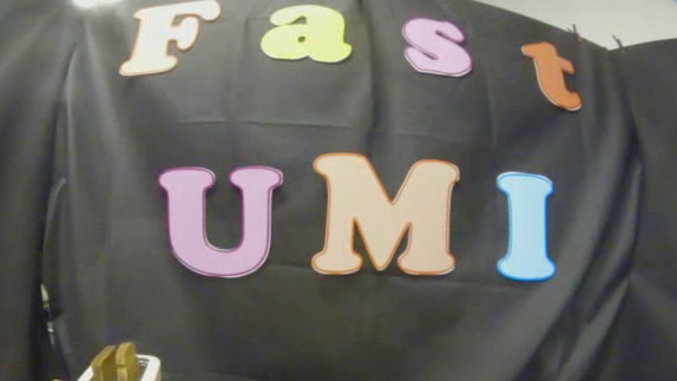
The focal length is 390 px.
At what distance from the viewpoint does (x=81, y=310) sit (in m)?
0.766

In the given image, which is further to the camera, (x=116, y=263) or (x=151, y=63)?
(x=151, y=63)

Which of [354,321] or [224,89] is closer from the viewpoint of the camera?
[354,321]

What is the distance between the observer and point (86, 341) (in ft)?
2.462

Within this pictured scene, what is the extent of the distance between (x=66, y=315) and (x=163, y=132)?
0.605 meters

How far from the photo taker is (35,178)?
78.1cm

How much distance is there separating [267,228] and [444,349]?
0.546 metres

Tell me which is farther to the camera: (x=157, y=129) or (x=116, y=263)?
(x=157, y=129)

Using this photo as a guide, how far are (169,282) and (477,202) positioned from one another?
0.797m

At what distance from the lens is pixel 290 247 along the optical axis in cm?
87.2

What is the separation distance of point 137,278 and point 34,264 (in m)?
0.285

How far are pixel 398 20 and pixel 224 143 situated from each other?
2.244 feet

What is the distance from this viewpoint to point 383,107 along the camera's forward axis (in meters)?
0.988

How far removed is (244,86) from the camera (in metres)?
0.966

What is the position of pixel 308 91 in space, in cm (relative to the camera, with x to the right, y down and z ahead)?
(-6.4, -29.6, 97.3)

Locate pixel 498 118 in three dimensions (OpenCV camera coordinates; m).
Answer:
(0.453, -0.258, 1.020)

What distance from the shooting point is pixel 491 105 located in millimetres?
1027

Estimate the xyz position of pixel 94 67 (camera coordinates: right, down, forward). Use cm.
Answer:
(-65.4, -46.9, 92.7)

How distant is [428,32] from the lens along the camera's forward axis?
3.503 ft

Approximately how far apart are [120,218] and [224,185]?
27.7cm

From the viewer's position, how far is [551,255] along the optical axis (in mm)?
936
